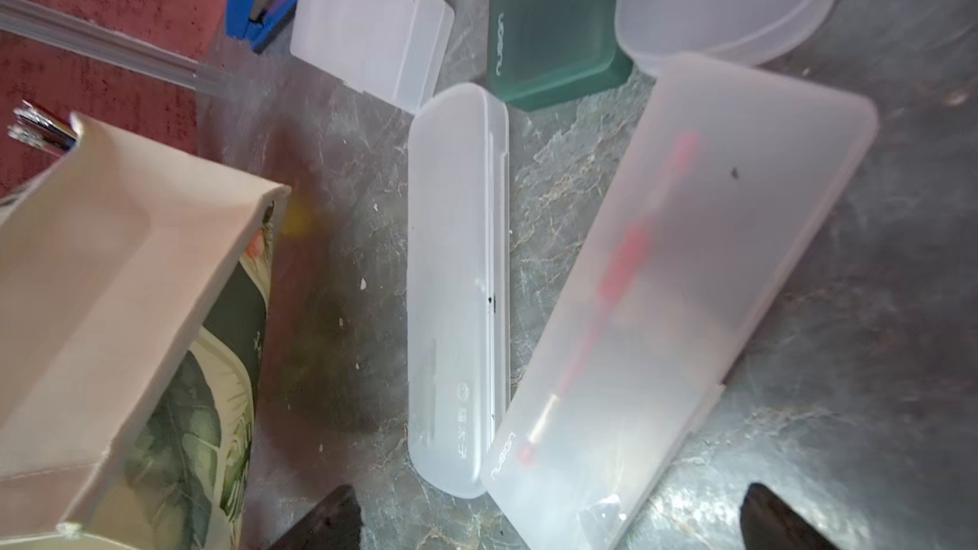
The approach depth from the fingertips to the canvas bag @ (135, 239) is about 17.5 cm.
The lateral move that lines the hand up with the canvas bag @ (135, 239) is 26.9 cm to the left.
